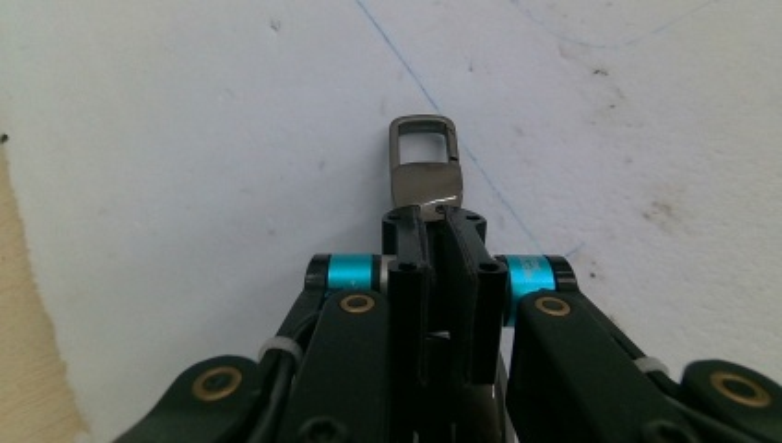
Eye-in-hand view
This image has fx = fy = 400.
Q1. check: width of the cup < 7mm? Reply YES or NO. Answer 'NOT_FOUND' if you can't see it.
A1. NOT_FOUND

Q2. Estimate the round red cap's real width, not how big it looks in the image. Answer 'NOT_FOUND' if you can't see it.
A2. NOT_FOUND

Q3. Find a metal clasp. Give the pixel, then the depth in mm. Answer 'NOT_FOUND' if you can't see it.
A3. column 425, row 167, 102mm

